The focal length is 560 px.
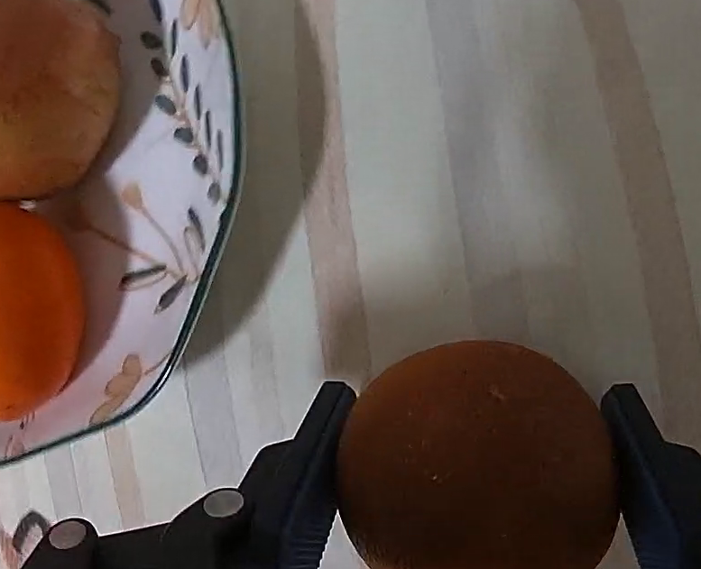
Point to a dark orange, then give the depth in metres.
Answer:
(477, 474), 0.080 metres

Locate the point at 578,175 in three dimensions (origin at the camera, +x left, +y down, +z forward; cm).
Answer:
(-5.6, -2.7, 12.8)

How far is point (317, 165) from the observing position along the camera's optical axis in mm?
152

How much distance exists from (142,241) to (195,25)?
6.4 cm

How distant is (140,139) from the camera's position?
165mm

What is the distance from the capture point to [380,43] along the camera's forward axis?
0.149 metres

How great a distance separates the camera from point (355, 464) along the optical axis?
0.301ft

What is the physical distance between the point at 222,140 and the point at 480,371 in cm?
8.5

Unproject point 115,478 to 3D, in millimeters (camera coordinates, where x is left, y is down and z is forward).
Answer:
(82, 64, 169)

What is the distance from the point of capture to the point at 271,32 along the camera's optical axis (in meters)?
0.162

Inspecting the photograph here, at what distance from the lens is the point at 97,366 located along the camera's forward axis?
0.508 ft

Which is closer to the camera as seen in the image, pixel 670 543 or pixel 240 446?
pixel 670 543

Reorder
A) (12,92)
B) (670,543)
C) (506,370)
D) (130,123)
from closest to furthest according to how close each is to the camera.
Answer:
(670,543), (506,370), (12,92), (130,123)

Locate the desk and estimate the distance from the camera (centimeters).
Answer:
[571, 1], 13.1 centimeters

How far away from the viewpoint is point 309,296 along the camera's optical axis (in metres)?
0.149

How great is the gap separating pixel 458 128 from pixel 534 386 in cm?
7.7

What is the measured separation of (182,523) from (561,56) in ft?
0.450

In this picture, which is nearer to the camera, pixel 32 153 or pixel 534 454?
pixel 534 454

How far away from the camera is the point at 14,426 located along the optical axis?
0.162 meters

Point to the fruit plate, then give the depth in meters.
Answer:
[191, 144], 0.152 meters
